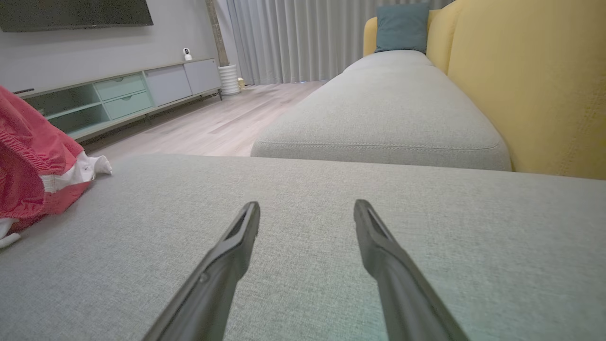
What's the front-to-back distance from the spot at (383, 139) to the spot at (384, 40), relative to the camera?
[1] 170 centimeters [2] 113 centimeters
[1]
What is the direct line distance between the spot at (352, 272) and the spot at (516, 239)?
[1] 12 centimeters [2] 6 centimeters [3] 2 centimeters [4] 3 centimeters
[1]
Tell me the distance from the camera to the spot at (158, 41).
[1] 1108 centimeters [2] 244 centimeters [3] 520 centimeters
[2]
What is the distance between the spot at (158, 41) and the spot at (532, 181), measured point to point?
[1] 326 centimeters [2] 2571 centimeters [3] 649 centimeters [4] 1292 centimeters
[1]
